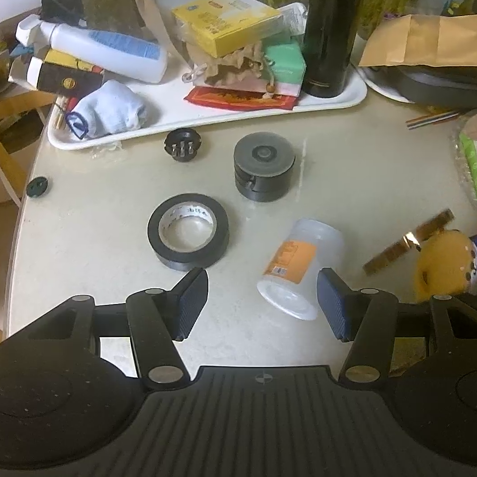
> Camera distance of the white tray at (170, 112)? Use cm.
39.4cm
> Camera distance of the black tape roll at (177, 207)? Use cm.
29.9cm
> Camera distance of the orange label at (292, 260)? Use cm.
23.1cm
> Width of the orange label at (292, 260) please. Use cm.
2.5cm
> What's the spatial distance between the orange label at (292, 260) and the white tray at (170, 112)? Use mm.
260mm
